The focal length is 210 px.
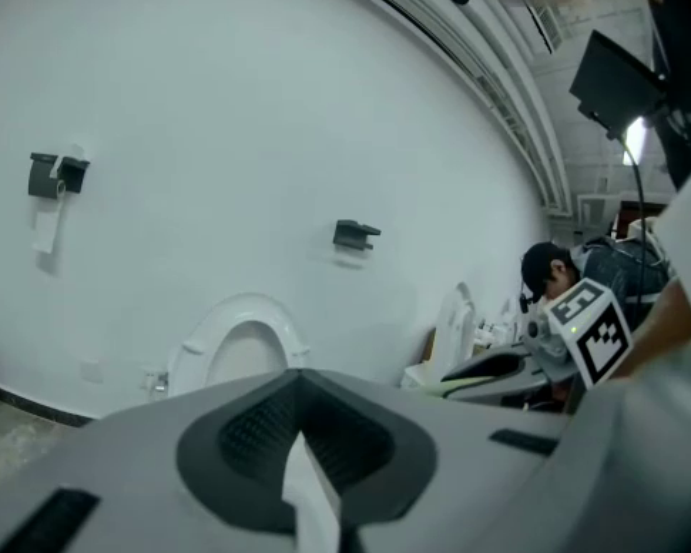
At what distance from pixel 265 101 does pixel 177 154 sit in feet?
1.280

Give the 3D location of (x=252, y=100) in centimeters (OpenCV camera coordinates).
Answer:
(-31.7, -66.0, 60.5)

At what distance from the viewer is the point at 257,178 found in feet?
2.238

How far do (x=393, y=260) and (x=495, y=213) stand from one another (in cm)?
139.9

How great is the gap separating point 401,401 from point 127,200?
0.848 m

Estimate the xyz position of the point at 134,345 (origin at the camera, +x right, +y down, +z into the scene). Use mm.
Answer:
(-733, 266, 528)

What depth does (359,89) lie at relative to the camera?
84.6cm

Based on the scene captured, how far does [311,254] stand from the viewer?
33.88 inches

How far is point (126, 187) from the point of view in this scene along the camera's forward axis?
43.4cm

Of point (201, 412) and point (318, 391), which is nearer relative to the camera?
point (201, 412)

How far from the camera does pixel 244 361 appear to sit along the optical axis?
1.569 ft

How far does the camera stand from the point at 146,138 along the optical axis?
434mm

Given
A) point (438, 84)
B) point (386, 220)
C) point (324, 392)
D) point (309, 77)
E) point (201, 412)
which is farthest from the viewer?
point (438, 84)

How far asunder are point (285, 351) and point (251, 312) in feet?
0.417

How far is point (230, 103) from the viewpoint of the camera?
0.563 m

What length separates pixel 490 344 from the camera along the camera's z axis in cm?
119.1

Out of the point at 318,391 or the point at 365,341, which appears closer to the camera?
the point at 318,391

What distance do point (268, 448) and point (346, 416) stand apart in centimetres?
3.8

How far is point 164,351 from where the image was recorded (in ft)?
1.945

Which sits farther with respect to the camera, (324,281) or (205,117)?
(324,281)

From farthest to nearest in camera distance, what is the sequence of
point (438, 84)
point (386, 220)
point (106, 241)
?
1. point (438, 84)
2. point (386, 220)
3. point (106, 241)

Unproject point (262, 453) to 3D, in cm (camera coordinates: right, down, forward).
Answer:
(-3.1, 7.5, 7.1)

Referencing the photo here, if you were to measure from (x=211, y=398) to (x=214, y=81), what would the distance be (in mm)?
961
